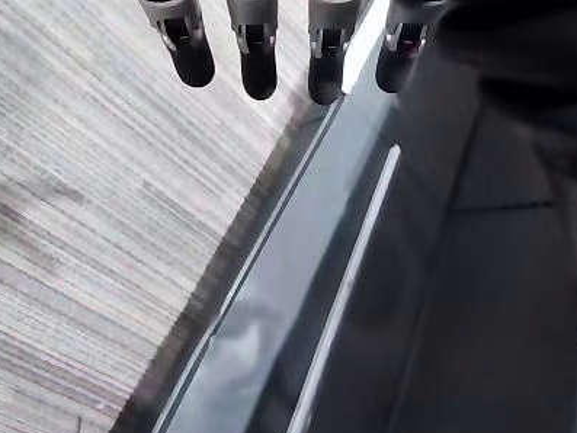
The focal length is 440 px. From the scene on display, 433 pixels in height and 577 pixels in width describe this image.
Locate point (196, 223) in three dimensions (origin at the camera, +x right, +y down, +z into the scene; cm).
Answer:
(-13.8, 0.9, 68.1)

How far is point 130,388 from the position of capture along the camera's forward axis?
603mm

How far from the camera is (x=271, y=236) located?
0.58m

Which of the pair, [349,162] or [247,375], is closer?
[247,375]

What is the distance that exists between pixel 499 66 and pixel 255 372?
54.1cm

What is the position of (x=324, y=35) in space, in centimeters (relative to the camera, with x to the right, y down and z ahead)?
(1.2, -5.9, 14.2)

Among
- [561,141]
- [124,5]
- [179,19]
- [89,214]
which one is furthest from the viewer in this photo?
[124,5]

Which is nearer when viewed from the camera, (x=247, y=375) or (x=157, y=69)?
(x=247, y=375)

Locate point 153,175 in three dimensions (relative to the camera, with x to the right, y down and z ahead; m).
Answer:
(-0.194, -0.061, 0.647)

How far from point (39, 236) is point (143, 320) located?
0.560ft

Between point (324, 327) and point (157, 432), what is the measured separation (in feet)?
0.78

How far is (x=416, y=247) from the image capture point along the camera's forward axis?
2.370 feet

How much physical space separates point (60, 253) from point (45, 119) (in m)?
0.17

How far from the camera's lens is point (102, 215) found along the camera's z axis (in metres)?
0.60

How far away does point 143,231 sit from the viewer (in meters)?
0.63

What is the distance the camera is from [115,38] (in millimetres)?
634

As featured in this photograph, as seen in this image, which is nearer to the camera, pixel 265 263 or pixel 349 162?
pixel 265 263

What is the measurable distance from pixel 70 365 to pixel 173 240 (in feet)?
0.66

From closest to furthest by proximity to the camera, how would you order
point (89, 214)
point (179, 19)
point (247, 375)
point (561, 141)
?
point (561, 141), point (179, 19), point (247, 375), point (89, 214)

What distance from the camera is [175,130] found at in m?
0.67

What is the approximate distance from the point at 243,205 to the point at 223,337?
25.2cm

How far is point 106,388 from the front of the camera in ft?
1.93

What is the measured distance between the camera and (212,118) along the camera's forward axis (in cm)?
71.2
